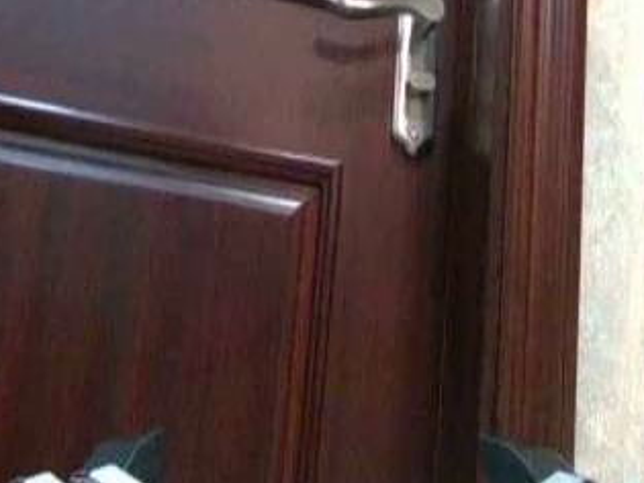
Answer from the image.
range the spot at pixel column 491, row 326 to the spot at pixel column 434, row 146 (cm) = 16.9
range to the spot at pixel column 211, row 246 (cm) = 64.5
the spot at pixel column 548, row 430 depth value (cm) = 55.6
